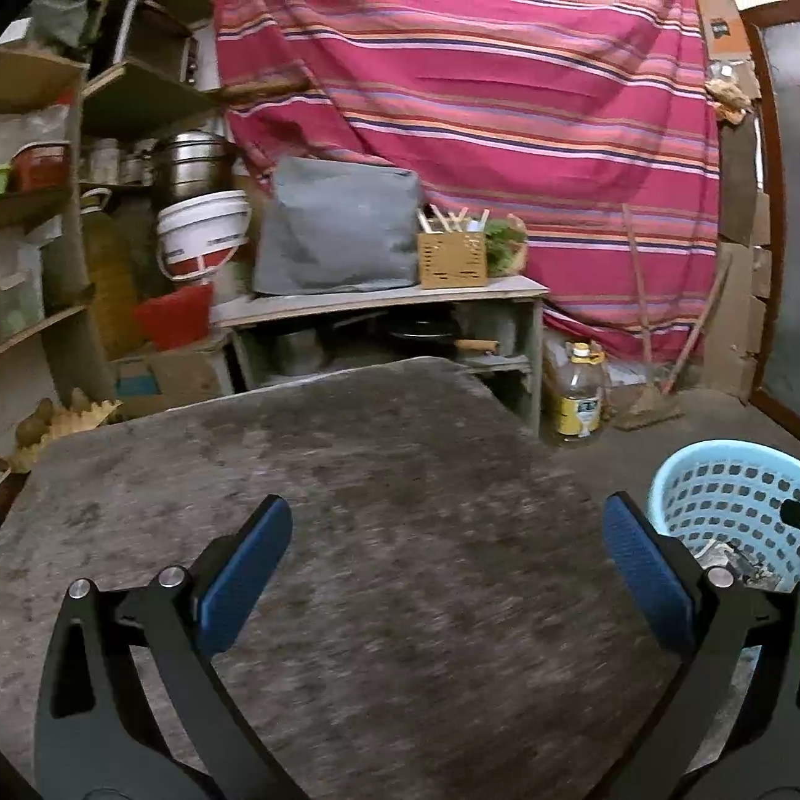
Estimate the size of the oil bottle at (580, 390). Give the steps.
Actual size ~ 32.2 cm
Edges: (577, 442), (583, 342)
Size in pixels = sqrt((583 - 577)**2 + (442 - 342)**2) = 100 px
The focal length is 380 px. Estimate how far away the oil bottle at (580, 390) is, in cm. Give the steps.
Distance = focal length * actual size / size in pixels = 380 * 32.2 / 100 = 122.4 cm
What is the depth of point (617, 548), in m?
0.10
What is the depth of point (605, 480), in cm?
104.6
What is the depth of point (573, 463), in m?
1.12
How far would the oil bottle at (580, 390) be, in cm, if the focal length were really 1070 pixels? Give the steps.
Distance = focal length * actual size / size in pixels = 1070 * 32.2 / 100 = 344.5 cm
